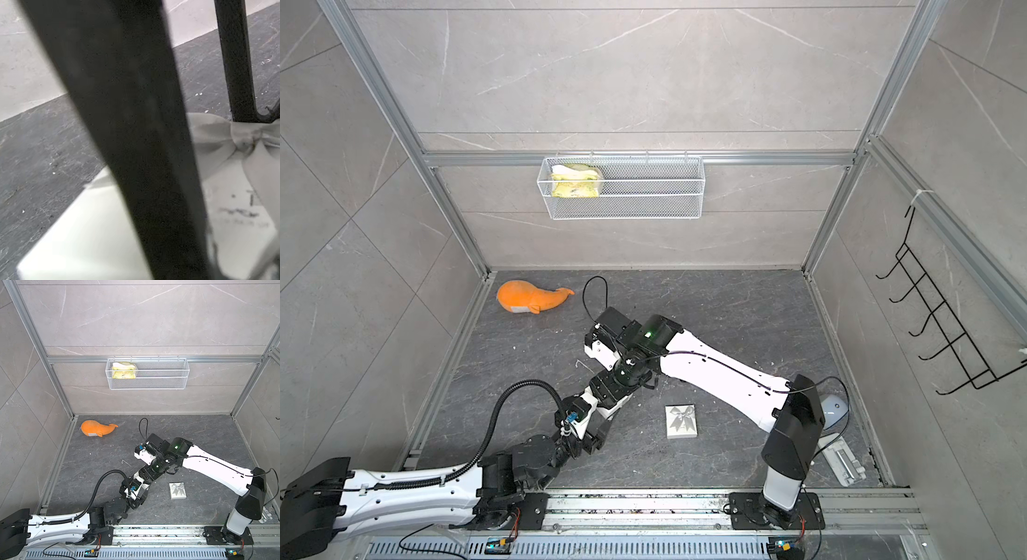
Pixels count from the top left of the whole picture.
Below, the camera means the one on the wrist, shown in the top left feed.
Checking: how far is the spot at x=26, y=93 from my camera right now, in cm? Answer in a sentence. From the lens, the spot at x=26, y=93 is about 65.5 cm away.
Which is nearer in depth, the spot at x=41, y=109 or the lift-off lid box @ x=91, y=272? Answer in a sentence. In the comparison between the spot at x=41, y=109 and the lift-off lid box @ x=91, y=272, the closer to the camera is the lift-off lid box @ x=91, y=272.
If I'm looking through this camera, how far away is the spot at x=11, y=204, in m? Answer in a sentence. The spot at x=11, y=204 is at a depth of 0.440 m.
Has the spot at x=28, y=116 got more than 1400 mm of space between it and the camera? No
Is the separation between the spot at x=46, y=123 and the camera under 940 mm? Yes
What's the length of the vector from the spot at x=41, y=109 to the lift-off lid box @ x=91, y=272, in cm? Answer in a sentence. The distance from the spot at x=41, y=109 to the lift-off lid box @ x=91, y=272 is 59.9 cm.
